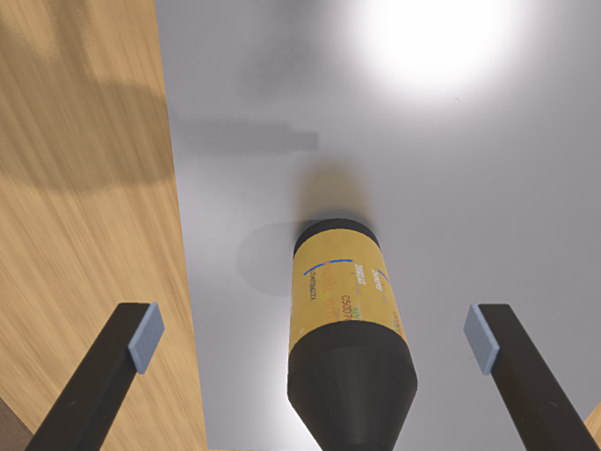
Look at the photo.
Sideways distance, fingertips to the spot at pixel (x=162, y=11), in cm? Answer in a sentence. Centering the tool tip on the spot at pixel (x=162, y=11) calls for a sideways translation of 8 cm left.
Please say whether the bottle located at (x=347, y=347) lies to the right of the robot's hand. Yes.
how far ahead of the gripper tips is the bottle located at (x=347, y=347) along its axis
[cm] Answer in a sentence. The forward distance from the fingertips along the tool axis to the bottle located at (x=347, y=347) is 4 cm.
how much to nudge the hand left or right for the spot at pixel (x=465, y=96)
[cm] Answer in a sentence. For the fingers to line up with the spot at pixel (x=465, y=96), the hand should shift 9 cm right.
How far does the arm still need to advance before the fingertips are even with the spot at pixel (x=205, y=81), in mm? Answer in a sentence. Along where the gripper points, the separation between its tips and the spot at pixel (x=205, y=81) is 153 mm.
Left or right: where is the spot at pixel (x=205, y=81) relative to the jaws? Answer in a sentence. Aligning the TCP with the spot at pixel (x=205, y=81) requires a shift to the left.
